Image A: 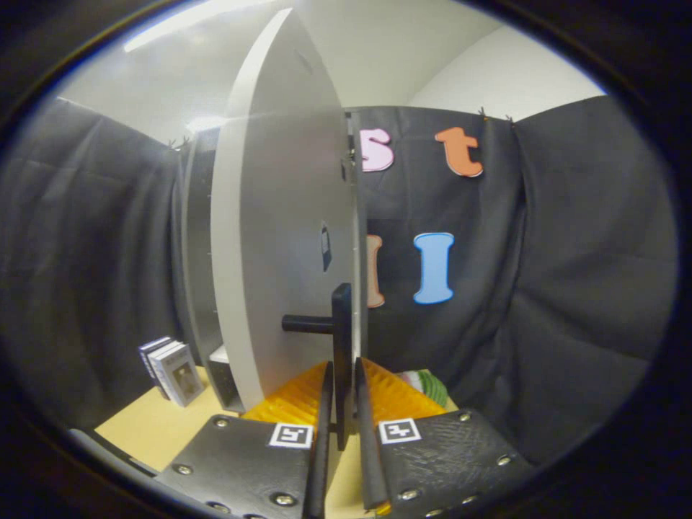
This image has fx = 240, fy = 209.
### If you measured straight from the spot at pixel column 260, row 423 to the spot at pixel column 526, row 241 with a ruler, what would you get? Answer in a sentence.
distance from the spot at pixel column 260, row 423 to the spot at pixel column 526, row 241 is roughly 103.3 cm

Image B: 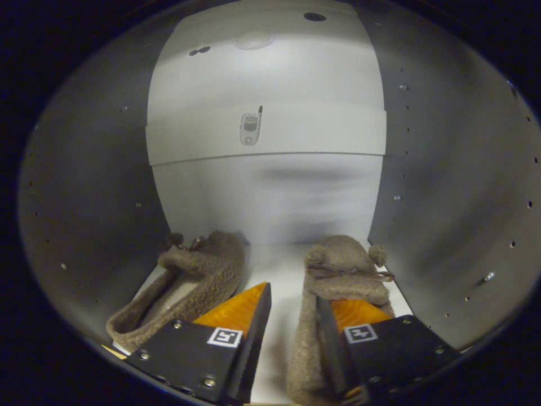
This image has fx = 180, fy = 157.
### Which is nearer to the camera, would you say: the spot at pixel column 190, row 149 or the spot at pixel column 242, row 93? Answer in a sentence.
Depth-wise, of the spot at pixel column 190, row 149 and the spot at pixel column 242, row 93, the nearer is the spot at pixel column 242, row 93.

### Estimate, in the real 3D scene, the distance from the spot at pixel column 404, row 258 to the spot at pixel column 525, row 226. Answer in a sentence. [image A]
The direct distance between the spot at pixel column 404, row 258 and the spot at pixel column 525, row 226 works out to 55.3 cm.

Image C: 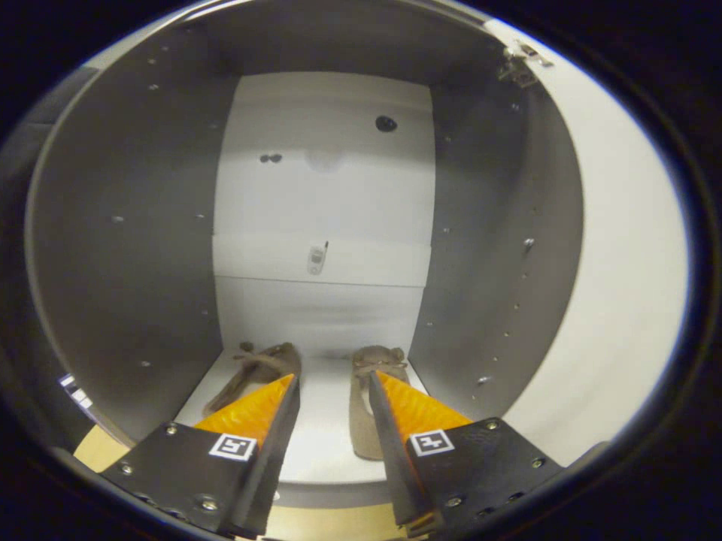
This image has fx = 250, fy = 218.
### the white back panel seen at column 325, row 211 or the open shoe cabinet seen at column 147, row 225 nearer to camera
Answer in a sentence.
Looking at the white back panel seen at column 325, row 211 and the open shoe cabinet seen at column 147, row 225, what sits nearer the lens is the open shoe cabinet.

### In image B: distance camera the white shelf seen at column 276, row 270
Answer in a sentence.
The estimated depth of the white shelf seen at column 276, row 270 from the camera is 23.1 cm.

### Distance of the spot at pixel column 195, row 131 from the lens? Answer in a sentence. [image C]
The spot at pixel column 195, row 131 is at a depth of 21.3 cm.

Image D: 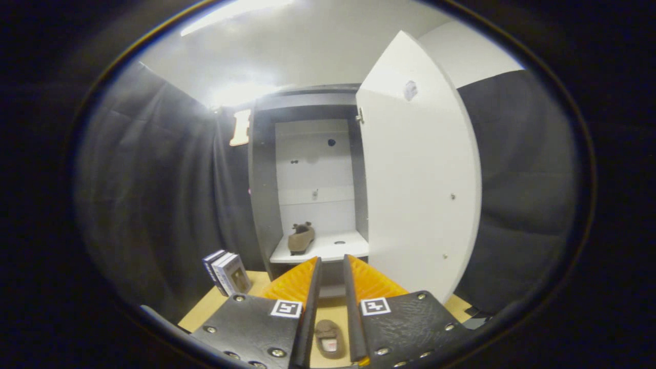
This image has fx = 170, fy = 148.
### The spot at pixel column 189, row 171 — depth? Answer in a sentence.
The camera sees the spot at pixel column 189, row 171 at a depth of 74.1 cm.

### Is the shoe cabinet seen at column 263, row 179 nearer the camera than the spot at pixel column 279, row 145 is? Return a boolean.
true

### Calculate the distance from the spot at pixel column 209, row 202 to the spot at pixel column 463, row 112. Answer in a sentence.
As the crow flies, the spot at pixel column 209, row 202 to the spot at pixel column 463, row 112 is 126.3 cm.

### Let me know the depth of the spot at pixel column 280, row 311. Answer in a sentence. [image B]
Looking through the camera, the spot at pixel column 280, row 311 is about 16.5 cm away.

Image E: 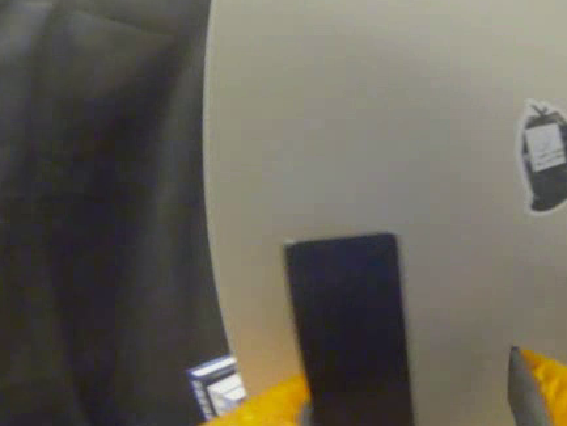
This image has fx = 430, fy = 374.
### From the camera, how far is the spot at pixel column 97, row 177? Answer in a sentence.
The z-distance from the camera to the spot at pixel column 97, row 177 is 84.2 cm.

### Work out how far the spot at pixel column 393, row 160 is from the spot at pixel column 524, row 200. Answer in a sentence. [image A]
A straight line from the spot at pixel column 393, row 160 to the spot at pixel column 524, row 200 would be 58.4 cm long.

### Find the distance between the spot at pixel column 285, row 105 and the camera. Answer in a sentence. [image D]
The distance between the camera and the spot at pixel column 285, row 105 comes out to 55.0 cm.

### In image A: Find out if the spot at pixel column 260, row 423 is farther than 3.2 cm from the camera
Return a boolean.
true

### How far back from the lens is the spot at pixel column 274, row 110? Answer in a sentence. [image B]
The distance between the camera and the spot at pixel column 274, row 110 comes out to 20.1 cm.

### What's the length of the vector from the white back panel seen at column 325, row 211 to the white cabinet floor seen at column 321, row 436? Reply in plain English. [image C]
Straight-line distance, the white back panel seen at column 325, row 211 to the white cabinet floor seen at column 321, row 436: 34.8 cm.

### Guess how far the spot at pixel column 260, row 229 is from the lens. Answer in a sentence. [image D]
The estimated depth of the spot at pixel column 260, row 229 from the camera is 45.8 cm.

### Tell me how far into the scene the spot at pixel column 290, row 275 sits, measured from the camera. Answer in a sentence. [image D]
In camera coordinates, the spot at pixel column 290, row 275 has a depth of 10.4 cm.

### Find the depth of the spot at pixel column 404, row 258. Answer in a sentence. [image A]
From where the picture was taken, the spot at pixel column 404, row 258 is about 80.8 cm away.

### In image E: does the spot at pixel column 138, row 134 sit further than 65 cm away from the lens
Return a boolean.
true

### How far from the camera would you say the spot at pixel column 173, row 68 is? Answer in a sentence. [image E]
The z-distance from the camera to the spot at pixel column 173, row 68 is 95.6 cm.

